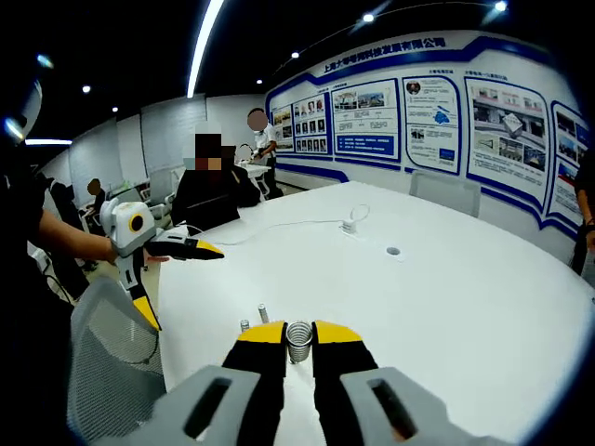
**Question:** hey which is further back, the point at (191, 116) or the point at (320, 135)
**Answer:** The point at (191, 116) is deeper.

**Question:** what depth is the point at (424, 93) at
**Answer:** Depth: 4.5 ft.

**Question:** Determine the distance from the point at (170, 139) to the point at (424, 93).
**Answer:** It comes to 15.8 ft.

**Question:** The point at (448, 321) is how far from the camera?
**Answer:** The point at (448, 321) sits about 0.9 ft away.

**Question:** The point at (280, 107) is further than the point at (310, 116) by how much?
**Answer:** Close to 2.2 ft.

